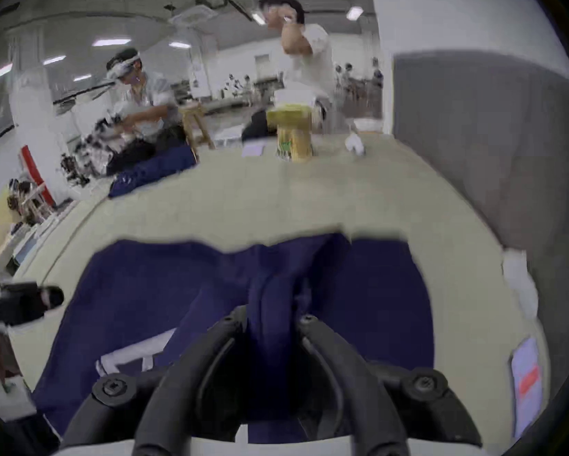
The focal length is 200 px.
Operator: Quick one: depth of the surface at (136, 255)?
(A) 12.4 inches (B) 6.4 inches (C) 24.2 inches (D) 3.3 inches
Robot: (A) 12.4 inches
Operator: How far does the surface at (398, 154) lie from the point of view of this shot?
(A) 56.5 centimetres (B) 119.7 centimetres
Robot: (A) 56.5 centimetres
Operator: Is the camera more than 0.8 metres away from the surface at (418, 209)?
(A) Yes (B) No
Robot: (B) No
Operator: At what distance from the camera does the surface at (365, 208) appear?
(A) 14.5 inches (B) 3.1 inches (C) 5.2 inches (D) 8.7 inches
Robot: (A) 14.5 inches
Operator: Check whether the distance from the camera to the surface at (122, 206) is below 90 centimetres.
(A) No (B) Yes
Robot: (B) Yes
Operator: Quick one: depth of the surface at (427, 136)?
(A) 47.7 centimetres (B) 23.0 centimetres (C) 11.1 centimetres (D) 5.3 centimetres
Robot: (A) 47.7 centimetres
